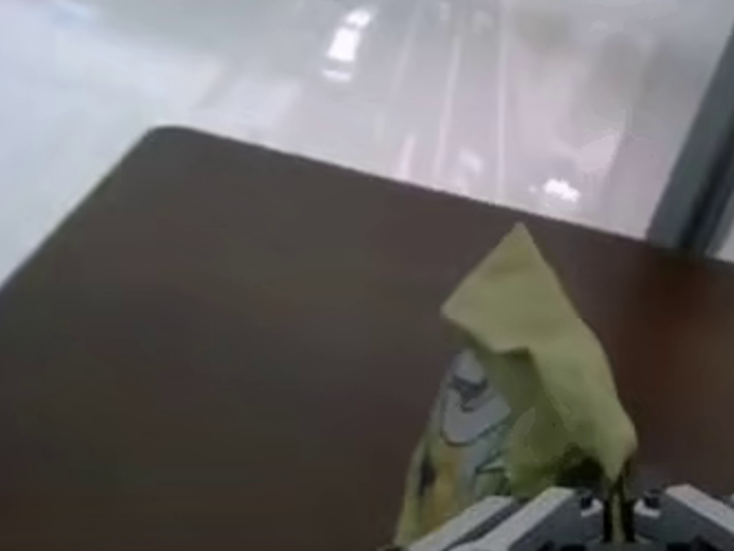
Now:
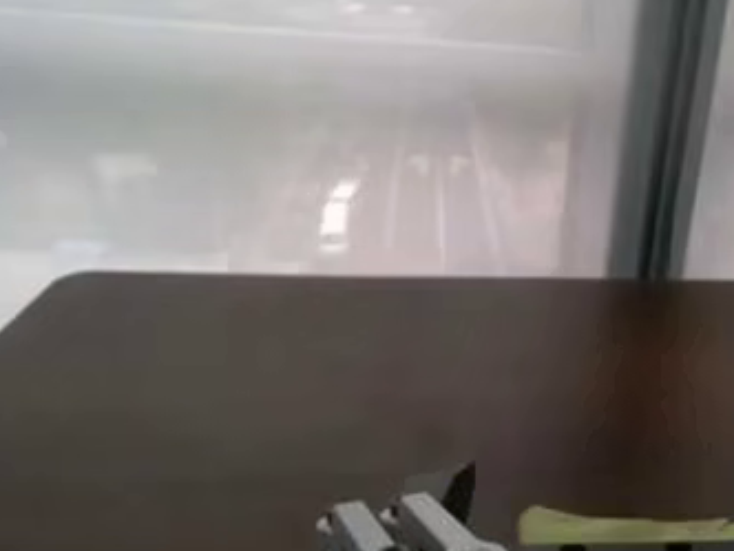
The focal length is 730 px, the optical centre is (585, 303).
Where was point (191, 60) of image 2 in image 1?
out of view
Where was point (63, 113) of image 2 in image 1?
out of view
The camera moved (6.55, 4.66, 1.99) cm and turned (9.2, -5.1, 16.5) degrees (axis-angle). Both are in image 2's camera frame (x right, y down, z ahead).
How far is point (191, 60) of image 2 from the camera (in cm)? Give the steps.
In image 1: out of view, so can't triangulate
Depth by eye: about 64.9 cm
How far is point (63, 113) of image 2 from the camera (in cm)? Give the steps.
In image 1: out of view, so can't triangulate
Depth by eye: about 64.7 cm
